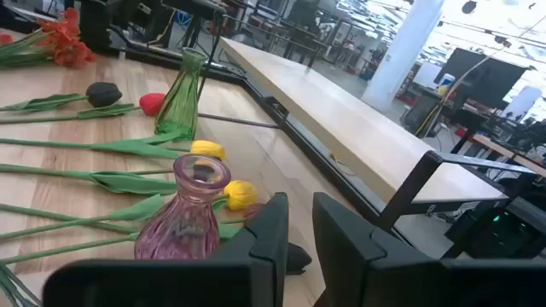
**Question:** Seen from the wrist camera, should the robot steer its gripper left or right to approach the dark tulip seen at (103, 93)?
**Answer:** left

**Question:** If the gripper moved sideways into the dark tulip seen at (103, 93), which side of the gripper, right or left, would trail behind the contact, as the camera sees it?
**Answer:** right

